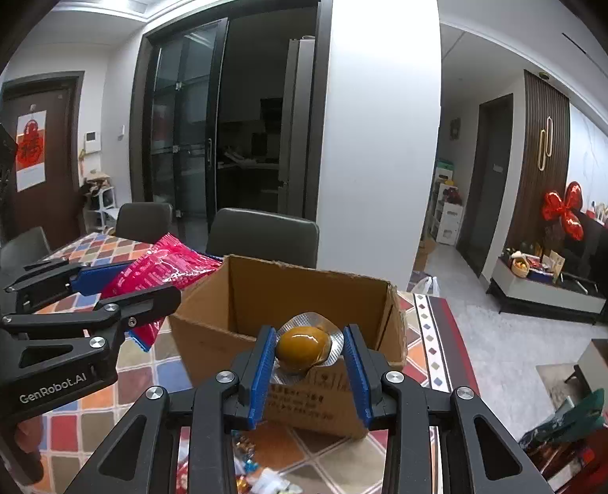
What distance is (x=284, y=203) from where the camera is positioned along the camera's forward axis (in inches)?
64.72

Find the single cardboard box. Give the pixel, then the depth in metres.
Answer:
[306,285], 0.321 metres

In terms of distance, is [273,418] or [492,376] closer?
[273,418]

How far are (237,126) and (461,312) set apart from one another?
3725mm

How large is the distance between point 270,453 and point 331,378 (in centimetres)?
14.2

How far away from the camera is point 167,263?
139 millimetres

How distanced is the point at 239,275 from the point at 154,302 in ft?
0.759

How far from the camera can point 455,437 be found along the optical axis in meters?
0.044

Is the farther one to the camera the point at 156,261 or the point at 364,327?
the point at 364,327

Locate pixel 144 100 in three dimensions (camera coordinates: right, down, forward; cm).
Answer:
(-129.0, -121.8, 139.1)

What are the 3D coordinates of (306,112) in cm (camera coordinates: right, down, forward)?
(1.1, -77.7, 125.1)

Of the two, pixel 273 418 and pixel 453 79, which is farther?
pixel 453 79

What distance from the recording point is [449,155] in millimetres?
3412

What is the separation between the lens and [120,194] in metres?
1.662

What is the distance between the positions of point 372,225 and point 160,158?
1.621m

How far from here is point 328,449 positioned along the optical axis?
0.691 feet

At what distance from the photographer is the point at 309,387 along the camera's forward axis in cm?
19.2

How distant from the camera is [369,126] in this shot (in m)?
1.095
